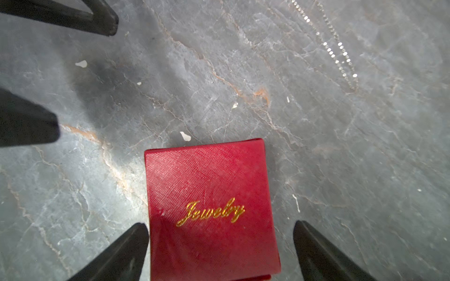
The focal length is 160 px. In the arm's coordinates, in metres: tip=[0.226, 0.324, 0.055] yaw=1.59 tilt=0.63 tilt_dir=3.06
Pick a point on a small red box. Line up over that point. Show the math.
Small red box: at (211, 209)
Spot straight below the gripper: (220, 224)
Error right in the picture ≈ -0.006 m
Error up in the picture ≈ 0.009 m
Picture right, in the arm's axes = (cos(yaw), sin(yaw)) = (cos(1.59), sin(1.59)) = (-0.019, 1.000)
Picture up, in the arm's axes = (-sin(yaw), cos(yaw)) = (-1.000, -0.019)
Move = error right * picture right + error up * picture up = -0.006 * (-0.019, 1.000) + 0.009 * (-1.000, -0.019) = (-0.009, -0.006) m
Target = tip + move = (0.226, 0.324) + (-0.009, -0.006) = (0.217, 0.318) m
Distance to move = sqrt((-0.009)^2 + (-0.006)^2) = 0.011 m
Lined up before moving (within 0.02 m)? 0.011 < 0.02, so yes
